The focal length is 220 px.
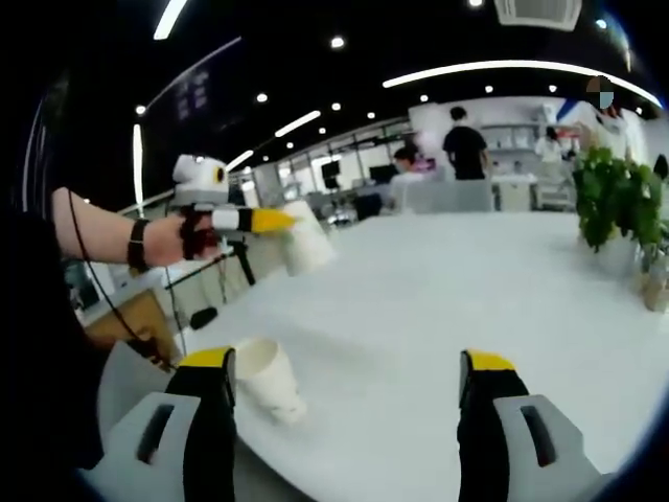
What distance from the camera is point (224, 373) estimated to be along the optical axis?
3.09 inches

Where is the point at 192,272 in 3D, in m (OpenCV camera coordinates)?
(-0.440, 0.050, 0.531)

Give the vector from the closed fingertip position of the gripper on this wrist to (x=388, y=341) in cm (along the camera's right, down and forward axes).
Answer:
(5.9, 8.6, 21.4)

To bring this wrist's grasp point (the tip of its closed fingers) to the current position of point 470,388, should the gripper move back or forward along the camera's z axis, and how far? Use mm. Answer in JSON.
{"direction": "back", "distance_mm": 56}

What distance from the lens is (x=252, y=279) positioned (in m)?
0.824

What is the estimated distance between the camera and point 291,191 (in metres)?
5.685

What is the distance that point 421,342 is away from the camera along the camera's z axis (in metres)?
0.319

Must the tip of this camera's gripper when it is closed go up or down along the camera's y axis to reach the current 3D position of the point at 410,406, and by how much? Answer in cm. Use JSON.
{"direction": "down", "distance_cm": 12.9}

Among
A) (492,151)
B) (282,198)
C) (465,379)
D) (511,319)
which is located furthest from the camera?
(282,198)

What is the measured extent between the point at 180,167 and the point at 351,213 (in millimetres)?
5015

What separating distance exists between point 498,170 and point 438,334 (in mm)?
4835

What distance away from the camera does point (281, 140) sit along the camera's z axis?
5.310 meters

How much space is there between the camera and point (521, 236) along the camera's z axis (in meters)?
0.576

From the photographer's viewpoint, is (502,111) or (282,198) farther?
(282,198)

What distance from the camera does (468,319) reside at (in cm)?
33.3

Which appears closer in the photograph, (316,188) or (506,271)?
(506,271)

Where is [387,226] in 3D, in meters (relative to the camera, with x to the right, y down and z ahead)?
(0.202, -0.139, 1.055)

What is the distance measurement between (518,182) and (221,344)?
2923 millimetres

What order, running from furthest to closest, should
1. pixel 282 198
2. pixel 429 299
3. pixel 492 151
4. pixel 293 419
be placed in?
1. pixel 282 198
2. pixel 492 151
3. pixel 429 299
4. pixel 293 419

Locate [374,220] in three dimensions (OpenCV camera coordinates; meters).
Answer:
(0.166, -0.198, 1.238)

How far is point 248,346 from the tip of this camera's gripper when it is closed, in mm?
177

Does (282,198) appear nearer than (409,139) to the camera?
No

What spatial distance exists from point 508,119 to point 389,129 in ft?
10.041

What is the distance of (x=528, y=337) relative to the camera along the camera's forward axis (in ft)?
0.787

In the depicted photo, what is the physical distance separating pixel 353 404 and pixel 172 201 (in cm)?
36.1

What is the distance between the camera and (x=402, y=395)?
0.772 feet

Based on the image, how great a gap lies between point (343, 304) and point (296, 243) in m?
0.260
